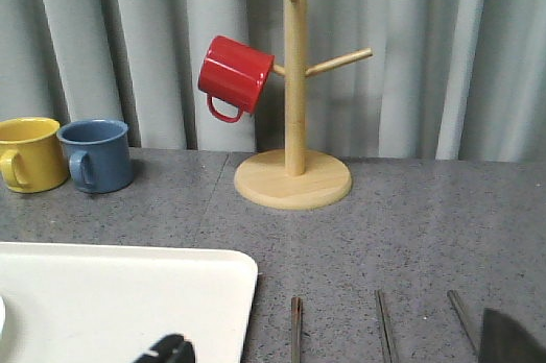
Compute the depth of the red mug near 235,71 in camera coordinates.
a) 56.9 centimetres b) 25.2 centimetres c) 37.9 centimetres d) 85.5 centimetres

a) 56.9 centimetres

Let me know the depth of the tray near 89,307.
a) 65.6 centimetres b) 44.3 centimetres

b) 44.3 centimetres

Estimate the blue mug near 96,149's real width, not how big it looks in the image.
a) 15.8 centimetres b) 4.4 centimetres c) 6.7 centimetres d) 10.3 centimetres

c) 6.7 centimetres

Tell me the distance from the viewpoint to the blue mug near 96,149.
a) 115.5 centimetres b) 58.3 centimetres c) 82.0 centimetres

b) 58.3 centimetres

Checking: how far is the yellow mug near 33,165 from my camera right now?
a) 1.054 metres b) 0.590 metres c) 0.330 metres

b) 0.590 metres

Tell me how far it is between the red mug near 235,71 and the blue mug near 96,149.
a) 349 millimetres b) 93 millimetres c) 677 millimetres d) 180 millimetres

d) 180 millimetres

